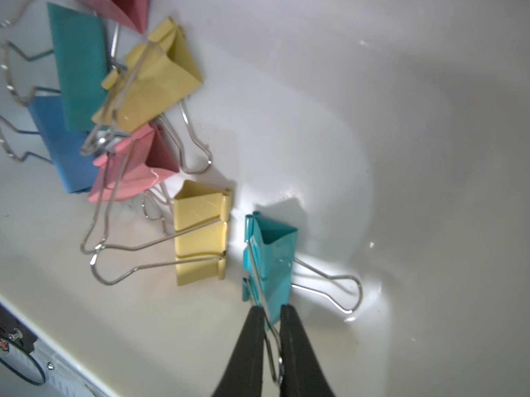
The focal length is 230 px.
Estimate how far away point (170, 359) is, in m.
0.106
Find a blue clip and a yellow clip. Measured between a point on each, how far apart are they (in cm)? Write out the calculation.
Blue clip: pixel (75, 168), depth ≈ 13.1 cm
Yellow clip: pixel (202, 201), depth ≈ 11.5 cm
Offset across the image ≈ 7.8 cm
Depth offset = 13.1 - 11.5 = 1.6 cm
Straight-line distance = √(offset across the image² + depth offset²) = √(7.8² + 1.6²) = 8.0 cm
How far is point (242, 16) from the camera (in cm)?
9.5
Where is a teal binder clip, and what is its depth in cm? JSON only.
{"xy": [78, 28], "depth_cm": 10.9}
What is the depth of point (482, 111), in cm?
7.9
